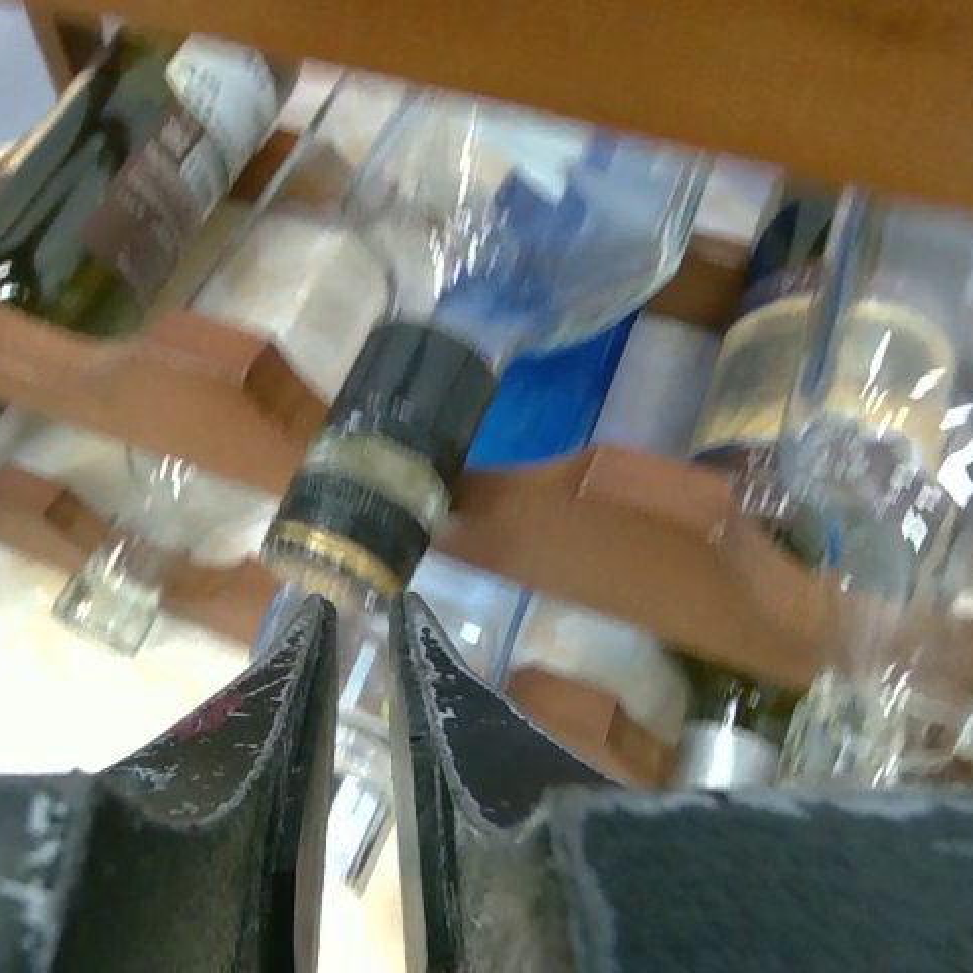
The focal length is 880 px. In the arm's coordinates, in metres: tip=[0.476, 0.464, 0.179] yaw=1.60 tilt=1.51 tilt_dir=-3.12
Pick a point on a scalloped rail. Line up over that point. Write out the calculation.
Scalloped rail: at (611, 528)
Spot straight below the gripper: (364, 623)
Offset right in the picture ~ 0.046 m
Offset up in the picture ~ 0.019 m
Picture right, in the arm's axes = (cos(yaw), sin(yaw)) = (cos(1.60), sin(1.60)) = (-0.029, 1.000)
Picture up, in the arm's axes = (-sin(yaw), cos(yaw)) = (-1.000, -0.029)
Move = offset right * picture right + offset up * picture up = 0.046 * (-0.029, 1.000) + 0.019 * (-1.000, -0.029) = (-0.020, 0.045) m
Goal = tip + move = (0.476, 0.464) + (-0.020, 0.045) = (0.456, 0.509) m
Distance to move = sqrt((-0.020)**2 + 0.045**2) = 0.049 m
Lined up before the move (within 0.02 m)? 0.049 >= 0.02, so no
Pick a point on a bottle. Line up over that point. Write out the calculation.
Bottle: at (120, 171)
Spot straight below the gripper: (364, 623)
Offset right in the picture ~ -0.096 m
Offset up in the picture ~ 0.227 m
Picture right, in the arm's axes = (cos(yaw), sin(yaw)) = (cos(1.60), sin(1.60)) = (-0.029, 1.000)
Picture up, in the arm's axes = (-sin(yaw), cos(yaw)) = (-1.000, -0.029)
Move = offset right * picture right + offset up * picture up = -0.096 * (-0.029, 1.000) + 0.227 * (-1.000, -0.029) = (-0.224, -0.103) m
Goal = tip + move = (0.476, 0.464) + (-0.224, -0.103) = (0.252, 0.361) m
Distance to move = sqrt((-0.224)**2 + (-0.103)**2) = 0.247 m
Lined up before the move (within 0.02 m)? 0.247 >= 0.02, so no
